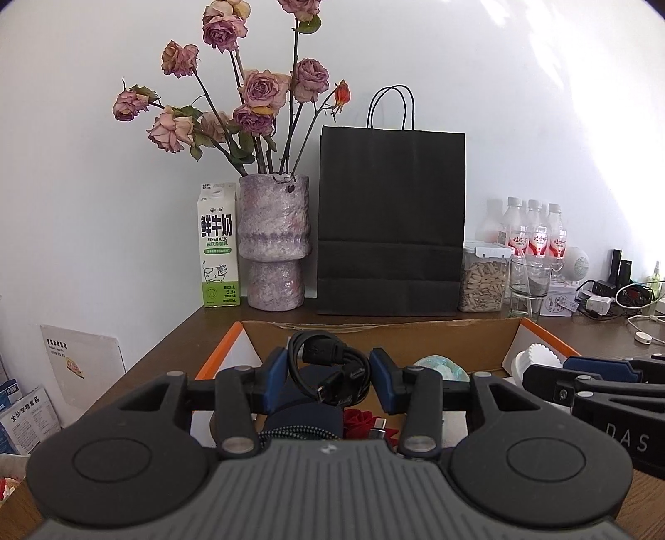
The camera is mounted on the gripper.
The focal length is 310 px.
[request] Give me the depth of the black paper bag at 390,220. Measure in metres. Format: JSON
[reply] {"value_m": 0.51}
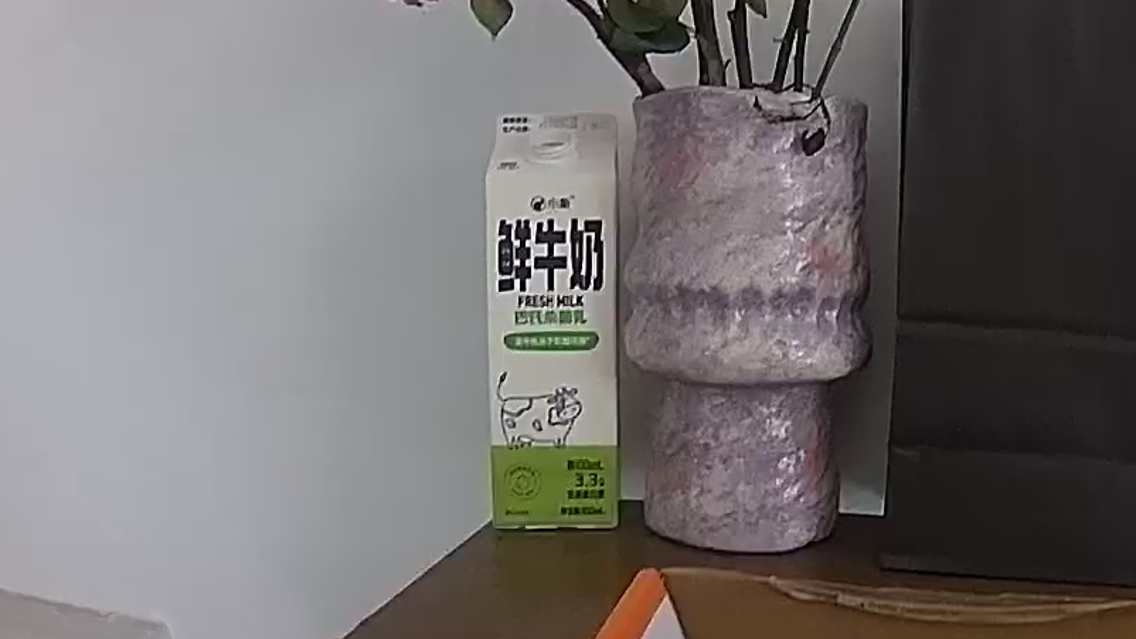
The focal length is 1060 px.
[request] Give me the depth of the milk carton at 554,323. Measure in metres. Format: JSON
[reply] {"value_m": 0.57}
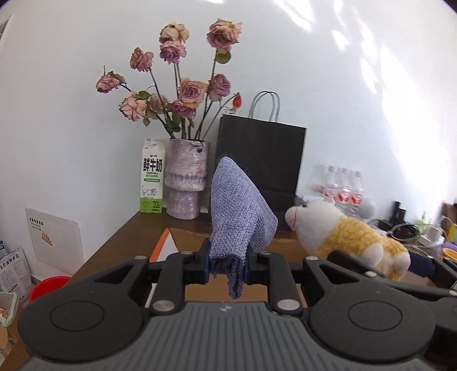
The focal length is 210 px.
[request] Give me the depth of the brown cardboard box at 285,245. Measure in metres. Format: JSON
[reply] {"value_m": 0.43}
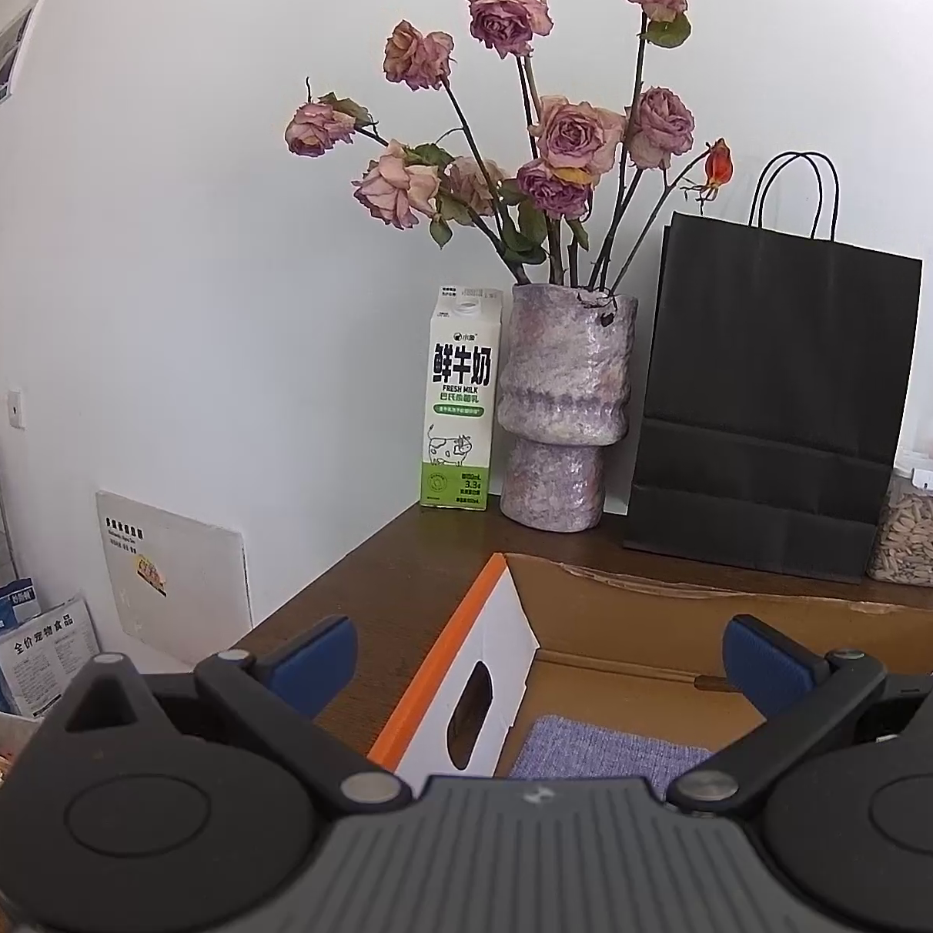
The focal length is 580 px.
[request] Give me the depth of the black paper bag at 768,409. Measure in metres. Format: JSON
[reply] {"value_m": 0.51}
